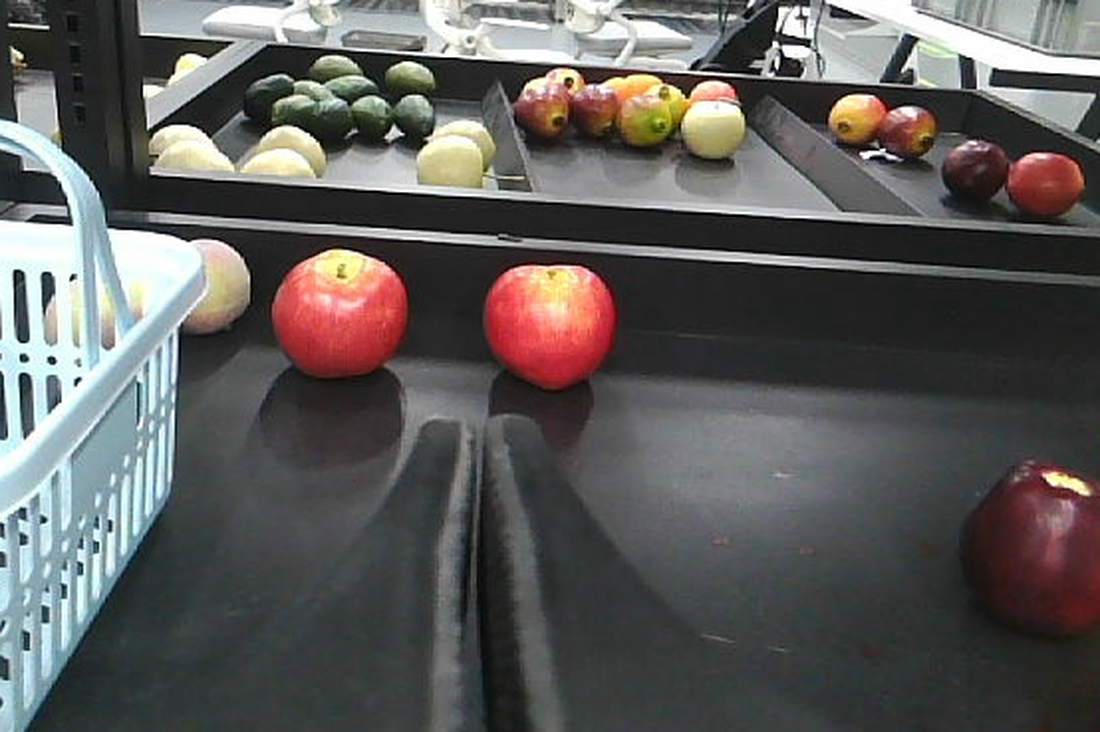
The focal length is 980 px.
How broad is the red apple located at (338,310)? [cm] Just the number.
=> 9.5
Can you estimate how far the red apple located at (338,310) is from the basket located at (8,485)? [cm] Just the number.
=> 35.9
